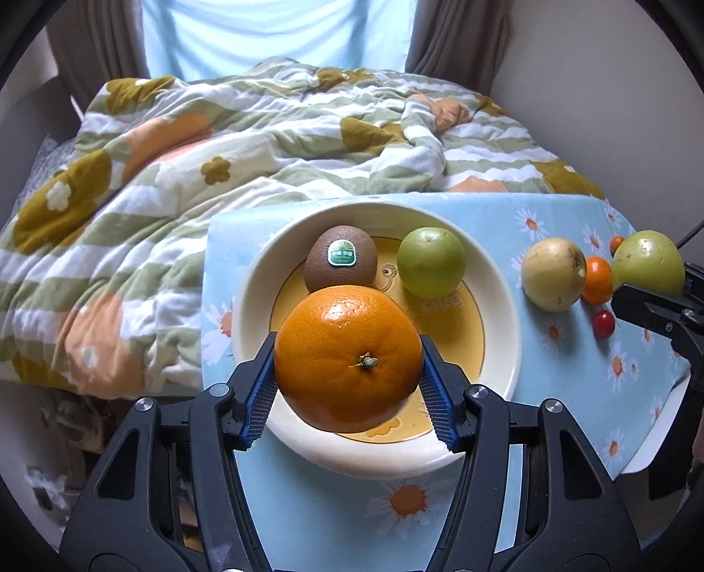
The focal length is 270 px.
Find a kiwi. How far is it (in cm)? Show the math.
Position in the image: (341, 260)
Edge pixels: (305, 261), (377, 254)
Apparent size = √((377 - 305)² + (261 - 254)²) = 72 px
Physical size ≈ 4.9 cm
Depth = focal length × physical size / apparent size = 270 × 4.9 / 72 = 18.4 cm
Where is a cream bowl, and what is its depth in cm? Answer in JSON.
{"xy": [502, 308], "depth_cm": 18.1}
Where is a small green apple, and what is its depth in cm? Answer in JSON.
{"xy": [431, 262], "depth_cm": 17.4}
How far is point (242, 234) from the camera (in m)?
0.232
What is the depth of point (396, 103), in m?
0.733
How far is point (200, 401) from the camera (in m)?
0.066
